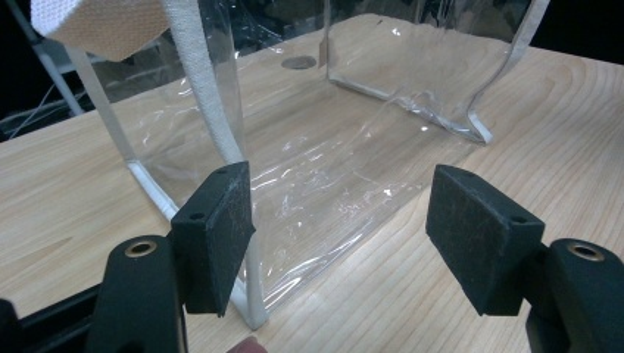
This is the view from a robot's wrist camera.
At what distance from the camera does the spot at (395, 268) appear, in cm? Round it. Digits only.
19

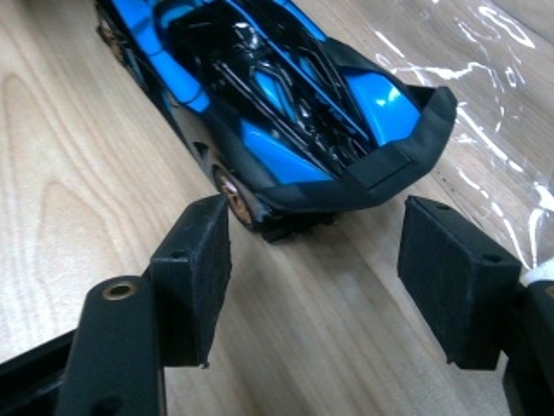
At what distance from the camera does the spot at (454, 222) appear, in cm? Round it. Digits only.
8

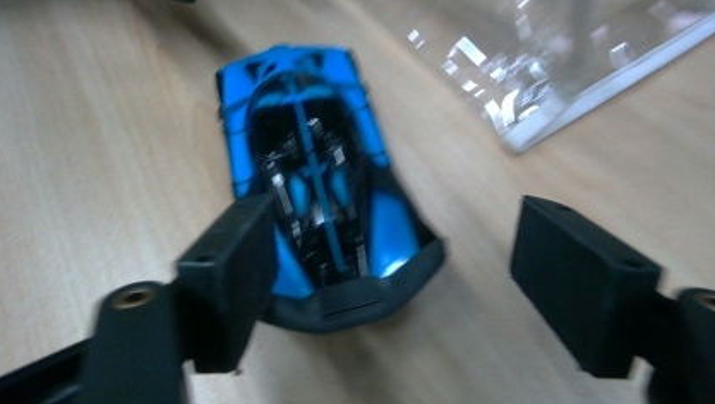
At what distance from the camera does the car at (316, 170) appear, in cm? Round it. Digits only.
14

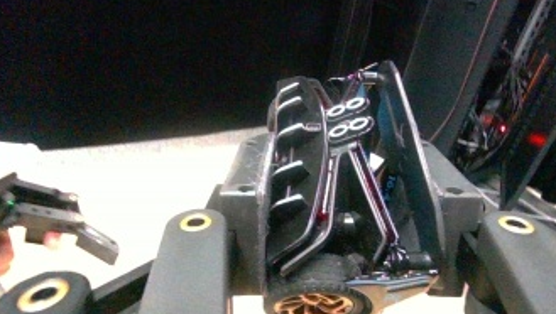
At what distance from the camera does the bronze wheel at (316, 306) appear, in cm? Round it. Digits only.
9

